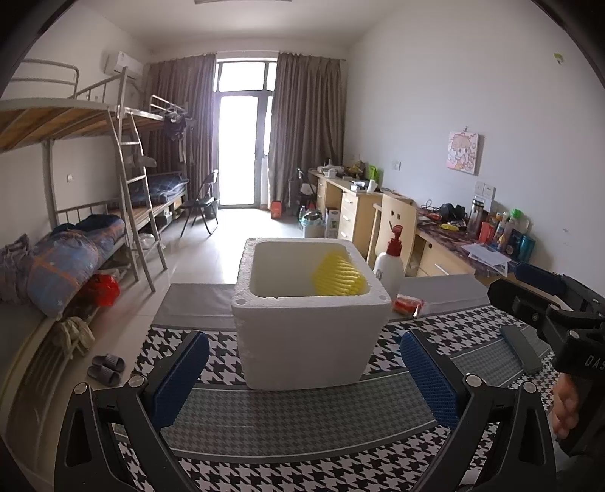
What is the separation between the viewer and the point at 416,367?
0.089 m

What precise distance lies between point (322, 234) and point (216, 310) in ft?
7.748

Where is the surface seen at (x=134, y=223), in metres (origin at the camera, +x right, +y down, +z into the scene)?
(-1.238, -0.292, 1.345)

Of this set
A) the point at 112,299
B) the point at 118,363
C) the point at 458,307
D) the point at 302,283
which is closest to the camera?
the point at 302,283

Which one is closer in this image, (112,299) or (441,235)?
(441,235)

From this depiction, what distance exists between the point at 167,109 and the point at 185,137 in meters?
0.772

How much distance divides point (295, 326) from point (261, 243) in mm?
165

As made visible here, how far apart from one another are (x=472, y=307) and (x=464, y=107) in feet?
5.086

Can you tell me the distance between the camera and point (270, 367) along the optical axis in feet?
0.887

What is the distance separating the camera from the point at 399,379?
0.324m

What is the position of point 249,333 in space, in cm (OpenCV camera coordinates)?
(-5.8, 7.4, 23.6)

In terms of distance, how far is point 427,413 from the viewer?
0.261 meters

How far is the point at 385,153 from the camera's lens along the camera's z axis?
229.9 cm

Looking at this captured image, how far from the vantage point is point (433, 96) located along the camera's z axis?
1.368 m

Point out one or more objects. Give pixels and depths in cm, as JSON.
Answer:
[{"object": "houndstooth-covered bench", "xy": [302, 416], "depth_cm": 26.6}]

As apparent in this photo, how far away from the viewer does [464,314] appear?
0.476 meters

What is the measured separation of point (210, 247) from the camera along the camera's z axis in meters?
2.429

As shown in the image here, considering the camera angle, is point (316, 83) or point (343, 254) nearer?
point (343, 254)
